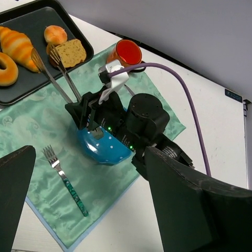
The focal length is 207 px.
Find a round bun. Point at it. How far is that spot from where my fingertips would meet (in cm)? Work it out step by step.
Where the fingertips would meet: pixel (88, 151), depth ≈ 14.9 cm
Round bun: pixel (54, 34), depth ≈ 59.8 cm
Ahead = object depth - fingertip depth = 59.8 - 14.9 = 44.9 cm
Right of the fingertips ≈ -11.5 cm
Down from the fingertips ≈ -28.8 cm
Distance = √(ahead² + right² + down²) = √(44.9² + (-11.5)² + (-28.8)²) = 54.6 cm
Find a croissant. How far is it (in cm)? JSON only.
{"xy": [16, 46], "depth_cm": 53.7}
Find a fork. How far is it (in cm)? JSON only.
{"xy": [71, 190], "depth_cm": 53.8}
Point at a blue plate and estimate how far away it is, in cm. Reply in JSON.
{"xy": [106, 152], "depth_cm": 59.6}
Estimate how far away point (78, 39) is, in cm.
63.4
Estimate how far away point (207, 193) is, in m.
0.068
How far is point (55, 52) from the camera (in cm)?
59.1
